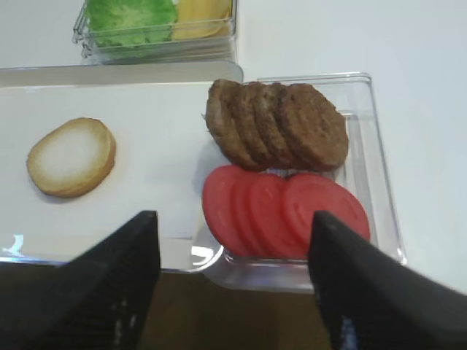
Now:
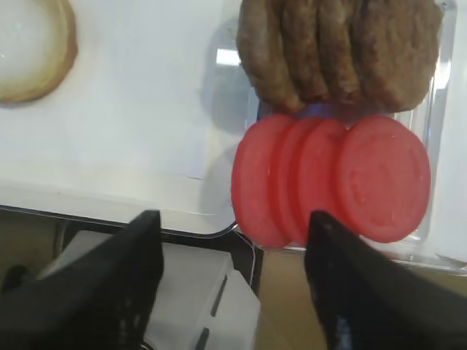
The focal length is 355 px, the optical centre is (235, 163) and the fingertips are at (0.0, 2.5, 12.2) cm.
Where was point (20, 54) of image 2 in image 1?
[77, 164]
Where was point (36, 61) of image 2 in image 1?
[85, 166]
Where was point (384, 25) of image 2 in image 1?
[293, 109]
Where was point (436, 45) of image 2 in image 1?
[345, 134]
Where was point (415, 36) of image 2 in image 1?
[324, 125]
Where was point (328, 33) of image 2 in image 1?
[260, 114]
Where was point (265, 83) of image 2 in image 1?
[223, 139]
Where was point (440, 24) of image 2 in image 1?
[345, 124]
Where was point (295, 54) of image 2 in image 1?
[242, 126]
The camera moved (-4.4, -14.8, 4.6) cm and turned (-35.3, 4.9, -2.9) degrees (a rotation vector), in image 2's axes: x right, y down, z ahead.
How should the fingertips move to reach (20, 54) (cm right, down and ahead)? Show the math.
Match in image 1: (77, 164)
Lens distortion: small
With the camera's turn undone = (77, 164) rotated by (35.3, -4.9, 2.9) degrees = (1, -107)
Shift in y = -107 - 54 = -161 px
Pixels from centre = -107 - 163 = -270 px
Depth = (focal length * move down - pixels from centre * move ahead) / shift = (355 * (-14.8) - (-270) * 4.6) / (-161) = (-5254 - (-1242)) / (-161) = -4012 / (-161) = 24.9 cm
Right of the camera ≈ -14.9 cm
Down from the camera ≈ -7.6 cm
Offset = (right, down, depth) - fingertips = (-14.9, -7.6, 24.9) - (0.0, 2.5, 12.2) = (-14.9, -10.1, 12.7) cm
Would the fingertips close on that exact spot? no
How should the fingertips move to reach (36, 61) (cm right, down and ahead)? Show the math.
Match in image 1: (85, 166)
Lens distortion: small
With the camera's turn undone = (85, 166) rotated by (35.3, -4.9, 2.9) degrees = (13, -102)
Shift in y = -102 - 61 = -163 px
Pixels from centre = -102 - 163 = -265 px
Depth = (focal length * move down - pixels from centre * move ahead) / shift = (355 * (-14.8) - (-265) * 4.6) / (-163) = (-5254 - (-1219)) / (-163) = -4035 / (-163) = 24.8 cm
Right of the camera ≈ -13.8 cm
Down from the camera ≈ -7.0 cm
Offset = (right, down, depth) - fingertips = (-13.8, -7.0, 24.8) - (0.0, 2.5, 12.2) = (-13.8, -9.5, 12.6) cm
Would the fingertips close on that exact spot? no
